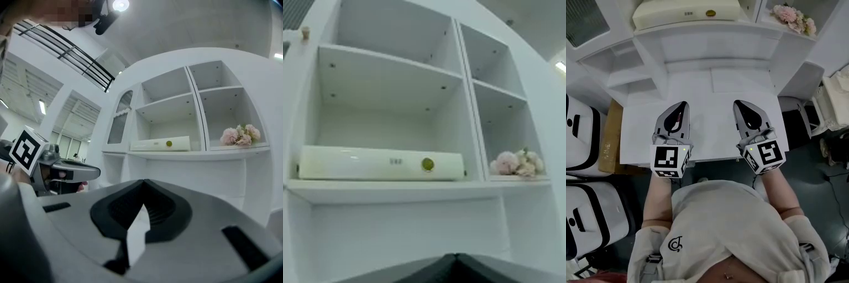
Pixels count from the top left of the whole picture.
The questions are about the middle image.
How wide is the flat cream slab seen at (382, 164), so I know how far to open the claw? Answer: 5.8 centimetres
